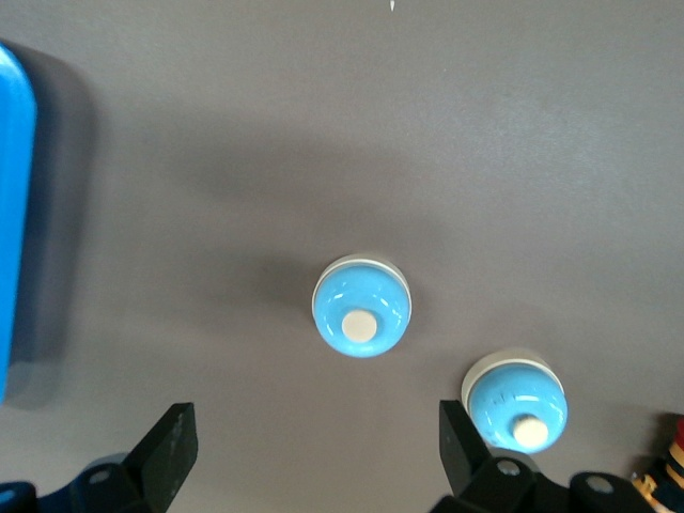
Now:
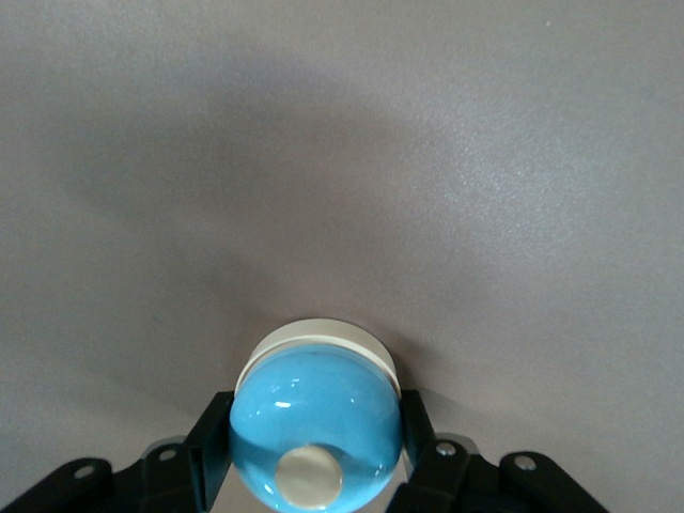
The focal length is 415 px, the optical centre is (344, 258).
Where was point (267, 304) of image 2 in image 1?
[325, 249]
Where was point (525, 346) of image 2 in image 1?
[474, 247]
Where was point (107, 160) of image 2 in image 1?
[229, 187]
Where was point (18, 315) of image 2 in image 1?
[193, 280]
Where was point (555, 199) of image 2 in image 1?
[471, 160]
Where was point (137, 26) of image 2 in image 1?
[235, 116]
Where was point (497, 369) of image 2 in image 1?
[461, 263]
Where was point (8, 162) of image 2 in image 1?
[180, 198]
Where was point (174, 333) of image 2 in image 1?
[277, 275]
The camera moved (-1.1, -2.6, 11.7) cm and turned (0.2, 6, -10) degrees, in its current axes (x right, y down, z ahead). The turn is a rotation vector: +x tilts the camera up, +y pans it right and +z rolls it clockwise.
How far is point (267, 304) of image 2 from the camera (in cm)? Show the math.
In image 1: (325, 249)
Lens distortion: small
Without the rotation = (325, 249) rotated by (-0.2, -6, 10) degrees = (283, 243)
Disparity in y = 243 - 304 = -61 px
Pixels from centre = 243 - 258 = -15 px
Depth = (focal length * move down - pixels from centre * move ahead) / disparity = (415 * (-2.6) - (-15) * 11.7) / (-61) = (-1079 - (-175.5)) / (-61) = -903.5 / (-61) = 14.8 cm
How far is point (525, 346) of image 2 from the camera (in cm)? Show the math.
In image 1: (474, 247)
Lens distortion: small
Without the rotation = (474, 247) rotated by (-0.2, -6, 10) degrees = (428, 267)
Disparity in x = 428 - 525 = -97 px
Pixels from centre = 428 - 344 = 84 px
Depth = (focal length * move right - pixels from centre * move ahead) / disparity = (415 * (-1.1) - 84 * 11.7) / (-97) = (-456.5 - 982.8) / (-97) = -1439.3 / (-97) = 14.8 cm
